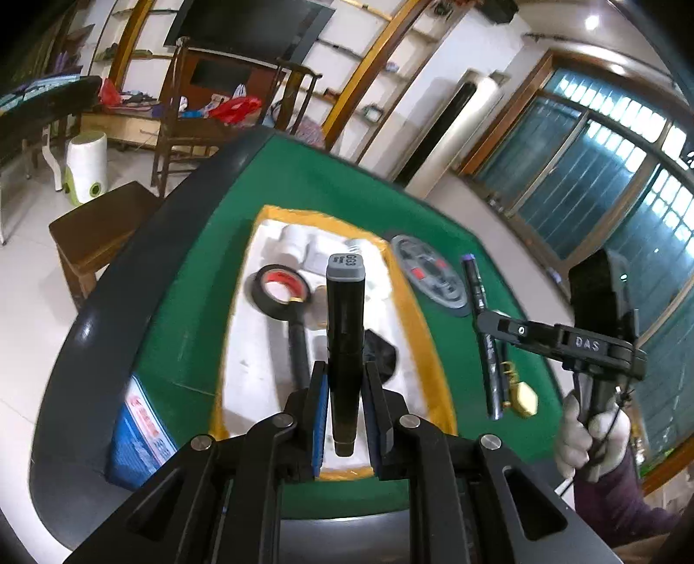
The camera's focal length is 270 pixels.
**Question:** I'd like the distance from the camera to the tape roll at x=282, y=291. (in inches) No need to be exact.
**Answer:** Around 10 inches.

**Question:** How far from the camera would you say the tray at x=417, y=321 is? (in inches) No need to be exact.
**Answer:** 11 inches.

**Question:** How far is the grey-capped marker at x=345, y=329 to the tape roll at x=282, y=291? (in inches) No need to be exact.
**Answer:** Best guess: 7 inches.

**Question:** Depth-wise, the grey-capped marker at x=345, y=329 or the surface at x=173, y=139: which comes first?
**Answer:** The grey-capped marker at x=345, y=329 is closer to the camera.

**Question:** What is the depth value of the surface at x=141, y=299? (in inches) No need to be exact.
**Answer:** Roughly 7 inches.

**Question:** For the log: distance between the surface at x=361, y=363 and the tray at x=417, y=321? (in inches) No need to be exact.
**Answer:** 8 inches

